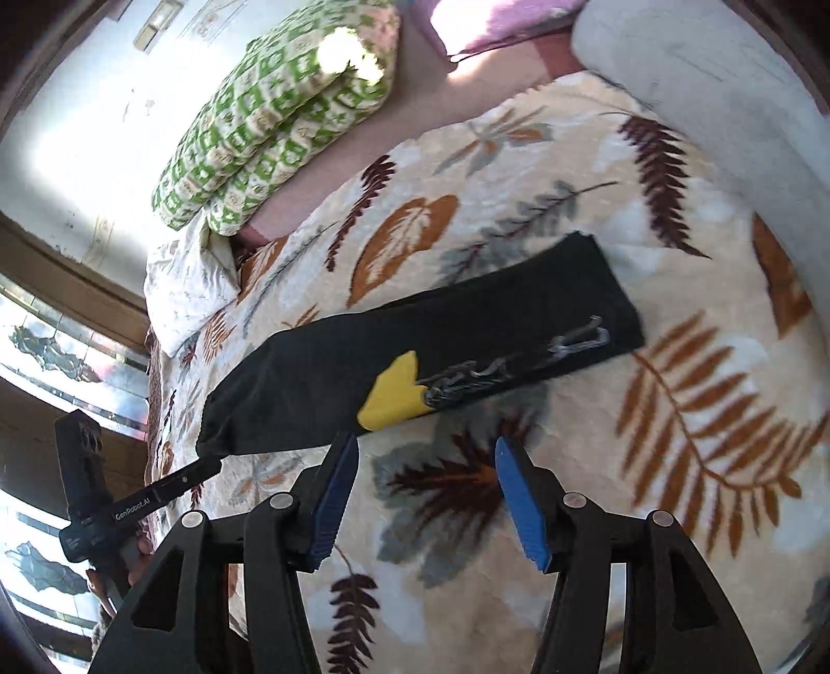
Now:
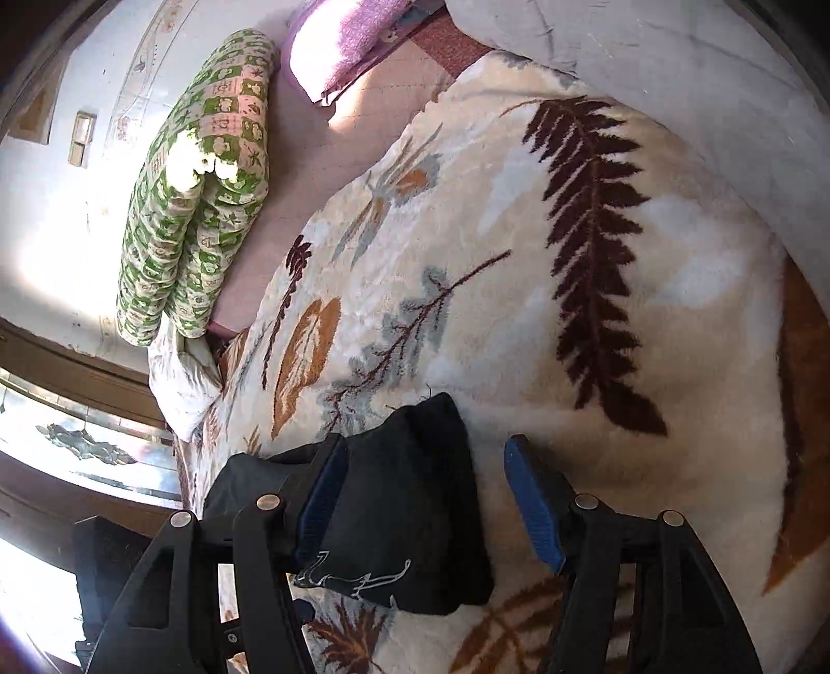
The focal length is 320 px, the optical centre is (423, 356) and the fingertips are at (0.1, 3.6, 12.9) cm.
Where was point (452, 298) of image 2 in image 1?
[580, 197]
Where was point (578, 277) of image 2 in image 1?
[657, 199]
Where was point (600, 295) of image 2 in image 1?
[669, 208]
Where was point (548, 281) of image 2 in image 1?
[642, 198]
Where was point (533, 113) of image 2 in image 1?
[625, 120]
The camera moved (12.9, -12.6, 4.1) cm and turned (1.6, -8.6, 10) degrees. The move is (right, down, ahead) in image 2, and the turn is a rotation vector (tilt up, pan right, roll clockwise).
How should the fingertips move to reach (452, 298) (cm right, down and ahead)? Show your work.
In image 1: (580, 197)
Lens distortion: too large to triangulate
Estimated depth ≈ 17.2 cm
Right of the camera = (x − centre x) × depth ÷ focal length = (452 − 423) × 17.2 ÷ 320 = 1.6 cm
Down from the camera = (y − centre y) × depth ÷ focal length = (298 − 356) × 17.2 ÷ 320 = -3.1 cm
Offset = (right, down, depth) − fingertips = (1.6, -3.1, 17.2) − (0.1, 3.6, 12.9) = (1.5, -6.7, 4.3) cm
Would the fingertips close on that exact spot? no
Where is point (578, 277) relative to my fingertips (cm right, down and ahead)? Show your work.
In image 1: (657, 199)
Lens distortion: too large to triangulate
Estimated depth ≈ 12.2 cm
Right of the camera ≈ 6.6 cm
Down from the camera ≈ -3.4 cm
Offset = (right, down, depth) − fingertips = (6.6, -3.4, 12.2) − (0.1, 3.6, 12.9) = (6.5, -7.0, -0.7) cm
Would the fingertips close on that exact spot? no
